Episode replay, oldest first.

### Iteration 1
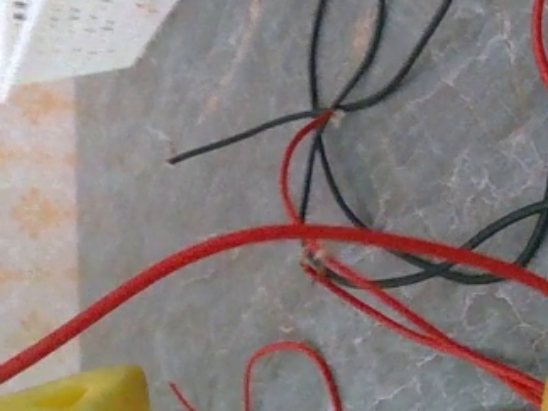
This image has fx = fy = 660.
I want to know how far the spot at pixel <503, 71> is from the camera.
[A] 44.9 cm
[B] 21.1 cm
B
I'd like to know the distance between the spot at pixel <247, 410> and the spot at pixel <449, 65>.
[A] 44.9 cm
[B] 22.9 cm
B
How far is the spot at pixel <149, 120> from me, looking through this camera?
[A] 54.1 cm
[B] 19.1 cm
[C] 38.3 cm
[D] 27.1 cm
A
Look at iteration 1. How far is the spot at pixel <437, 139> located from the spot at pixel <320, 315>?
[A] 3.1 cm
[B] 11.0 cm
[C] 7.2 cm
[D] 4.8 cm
B
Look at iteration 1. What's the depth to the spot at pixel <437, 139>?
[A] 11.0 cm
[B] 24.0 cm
B

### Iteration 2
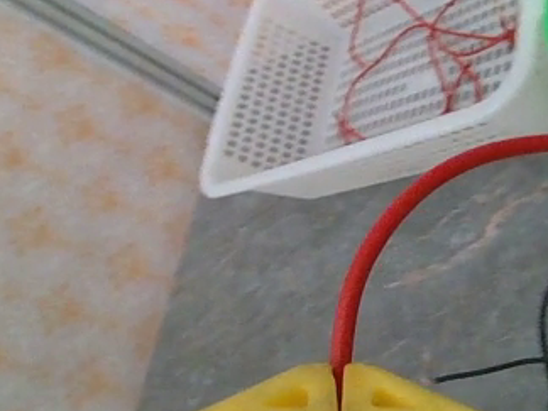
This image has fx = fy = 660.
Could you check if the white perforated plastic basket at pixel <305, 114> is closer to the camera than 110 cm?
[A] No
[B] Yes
B

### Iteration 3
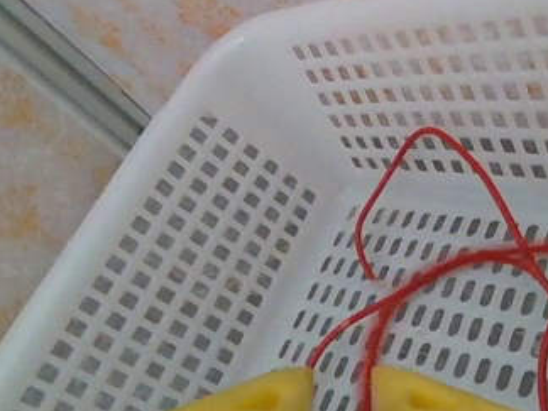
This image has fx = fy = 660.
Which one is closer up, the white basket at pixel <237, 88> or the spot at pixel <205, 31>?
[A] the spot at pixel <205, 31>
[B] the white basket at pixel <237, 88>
B

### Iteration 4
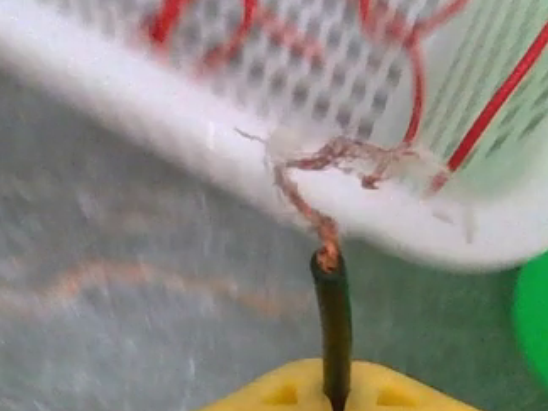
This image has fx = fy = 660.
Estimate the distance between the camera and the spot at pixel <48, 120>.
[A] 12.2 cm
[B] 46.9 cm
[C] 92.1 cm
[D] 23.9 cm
D
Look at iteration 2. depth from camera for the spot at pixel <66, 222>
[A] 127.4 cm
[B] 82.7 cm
B
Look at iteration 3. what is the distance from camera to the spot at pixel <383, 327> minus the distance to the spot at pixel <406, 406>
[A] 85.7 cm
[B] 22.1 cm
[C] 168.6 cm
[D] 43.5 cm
B
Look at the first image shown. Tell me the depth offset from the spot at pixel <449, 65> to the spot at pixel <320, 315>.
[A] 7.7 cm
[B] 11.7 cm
A
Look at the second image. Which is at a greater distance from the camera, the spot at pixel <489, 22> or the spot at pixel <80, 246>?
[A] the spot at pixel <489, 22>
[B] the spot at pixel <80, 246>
B
